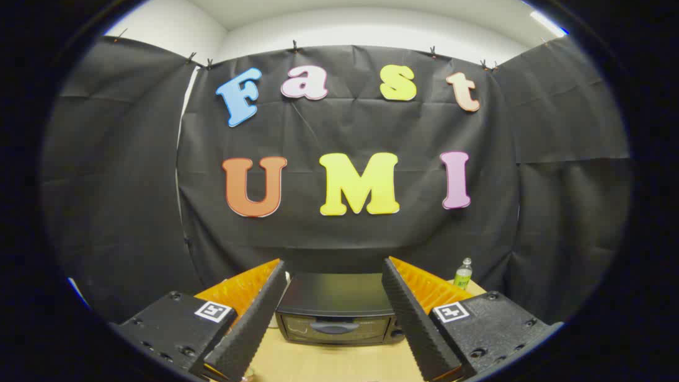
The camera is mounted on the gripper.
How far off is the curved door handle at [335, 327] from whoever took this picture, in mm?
345 mm
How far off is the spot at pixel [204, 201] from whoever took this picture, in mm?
763 mm
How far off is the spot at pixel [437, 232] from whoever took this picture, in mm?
836 mm
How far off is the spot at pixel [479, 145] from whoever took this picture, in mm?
842 mm
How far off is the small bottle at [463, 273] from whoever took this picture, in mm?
543 mm
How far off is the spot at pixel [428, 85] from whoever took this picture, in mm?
884 mm
